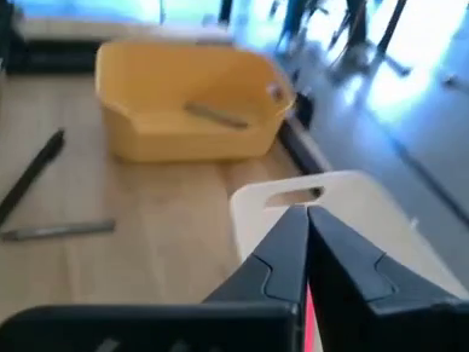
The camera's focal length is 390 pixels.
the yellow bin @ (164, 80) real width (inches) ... 7.8
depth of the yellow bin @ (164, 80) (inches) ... 19.2
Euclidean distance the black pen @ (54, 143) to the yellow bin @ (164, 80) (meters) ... 0.147
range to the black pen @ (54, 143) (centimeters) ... 40.5
